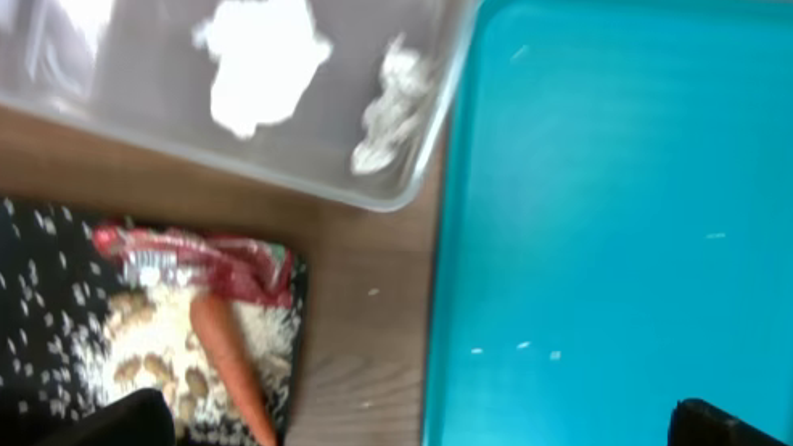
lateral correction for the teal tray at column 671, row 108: right
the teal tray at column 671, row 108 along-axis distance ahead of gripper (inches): 13
